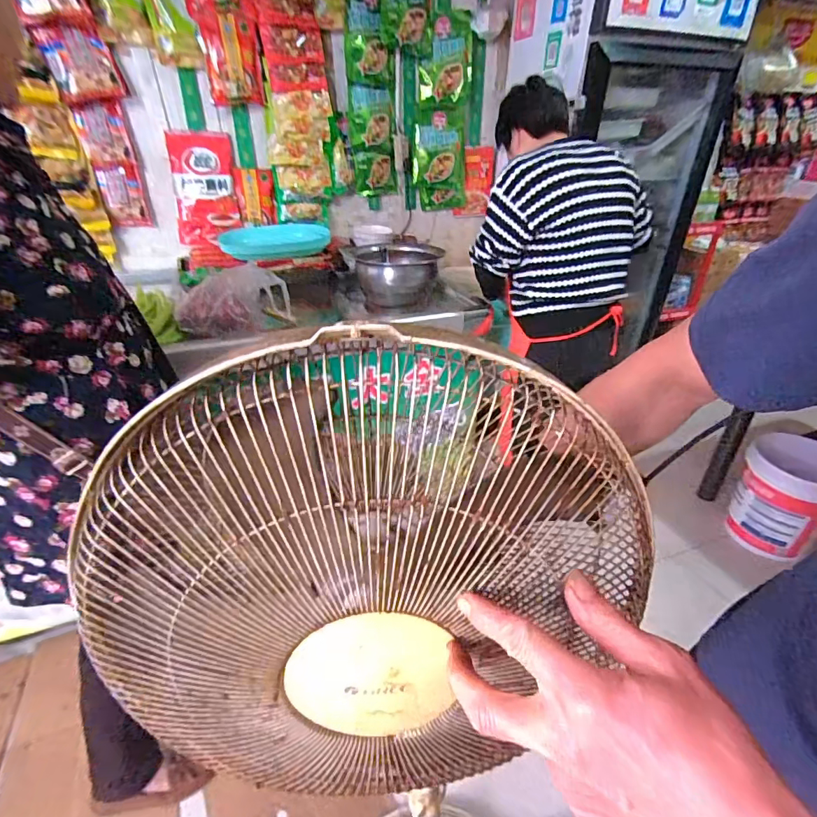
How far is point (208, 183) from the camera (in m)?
1.558
